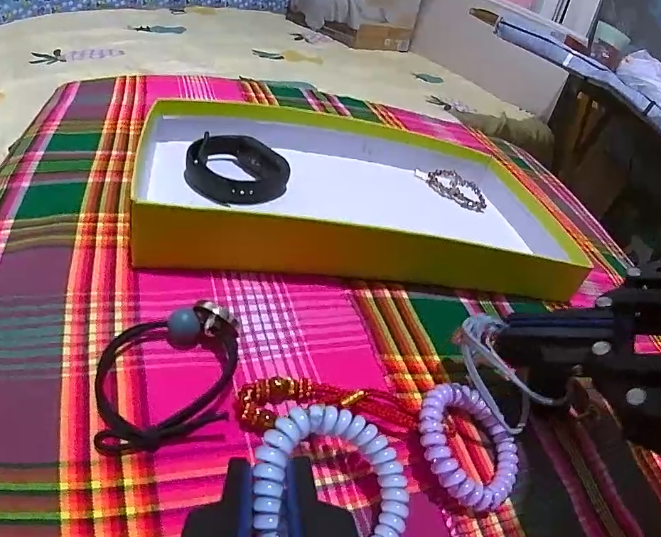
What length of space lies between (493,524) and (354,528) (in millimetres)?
88

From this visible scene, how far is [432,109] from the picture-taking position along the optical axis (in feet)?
2.967

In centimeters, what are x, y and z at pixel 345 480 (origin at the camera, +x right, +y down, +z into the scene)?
(0.6, 7.0, 13.4)

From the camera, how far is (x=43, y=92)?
0.521 m

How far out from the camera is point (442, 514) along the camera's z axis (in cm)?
13.3

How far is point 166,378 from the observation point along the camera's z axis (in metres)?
0.143

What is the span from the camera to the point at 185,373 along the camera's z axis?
0.147 meters

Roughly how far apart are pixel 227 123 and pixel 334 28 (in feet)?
4.454

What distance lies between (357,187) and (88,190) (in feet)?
0.568

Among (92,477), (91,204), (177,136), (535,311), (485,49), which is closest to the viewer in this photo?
(92,477)

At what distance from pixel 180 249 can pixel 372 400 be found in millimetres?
102

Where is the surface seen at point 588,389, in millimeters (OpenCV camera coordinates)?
(153, 61, 216)

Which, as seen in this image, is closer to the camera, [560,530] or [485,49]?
[560,530]

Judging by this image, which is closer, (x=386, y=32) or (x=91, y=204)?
(x=91, y=204)

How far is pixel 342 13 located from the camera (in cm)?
136.0

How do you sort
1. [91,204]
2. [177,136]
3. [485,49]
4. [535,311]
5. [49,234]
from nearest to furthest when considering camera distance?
[49,234]
[91,204]
[535,311]
[177,136]
[485,49]

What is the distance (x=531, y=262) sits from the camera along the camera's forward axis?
9.41 inches

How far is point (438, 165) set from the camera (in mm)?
361

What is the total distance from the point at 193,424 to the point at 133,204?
0.091m

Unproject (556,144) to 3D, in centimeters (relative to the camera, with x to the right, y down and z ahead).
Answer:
(72.5, -42.4, 123.2)

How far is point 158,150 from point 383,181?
160 millimetres

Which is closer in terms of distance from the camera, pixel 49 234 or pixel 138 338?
pixel 138 338

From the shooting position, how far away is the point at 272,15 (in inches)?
58.21
